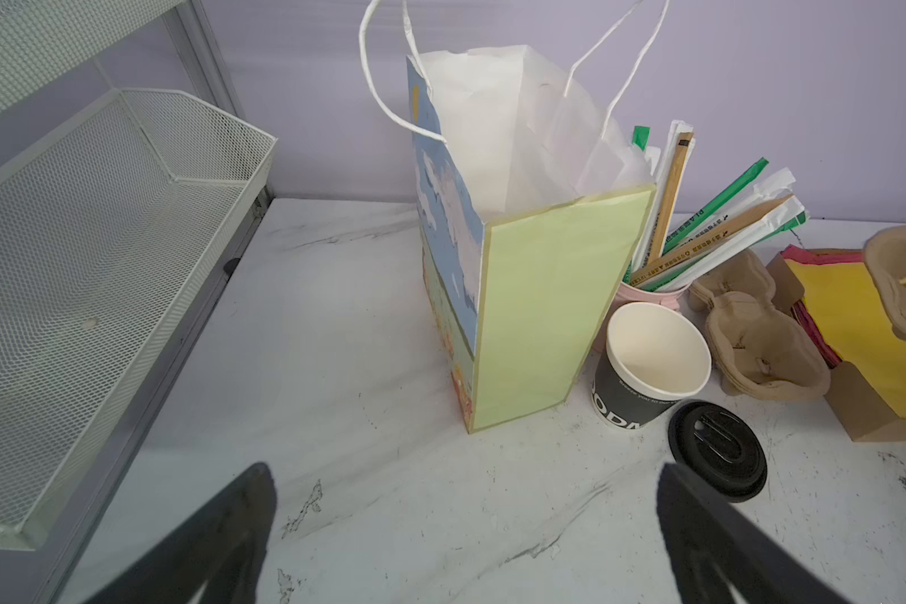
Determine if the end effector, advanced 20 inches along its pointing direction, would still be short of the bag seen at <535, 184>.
No
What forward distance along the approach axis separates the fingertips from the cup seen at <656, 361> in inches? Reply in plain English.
Looking down the gripper's axis, the fingertips are behind the cup seen at <656, 361> by 9.2 inches.
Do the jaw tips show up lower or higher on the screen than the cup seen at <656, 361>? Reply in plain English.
The jaw tips are lower in the image.
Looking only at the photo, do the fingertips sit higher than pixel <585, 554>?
Yes.
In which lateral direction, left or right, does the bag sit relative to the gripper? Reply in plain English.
With the gripper as reference, the bag sits to the right.
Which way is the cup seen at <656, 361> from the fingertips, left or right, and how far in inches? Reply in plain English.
Centering the tool tip on the cup seen at <656, 361> calls for a sideways translation of 7.3 inches right.
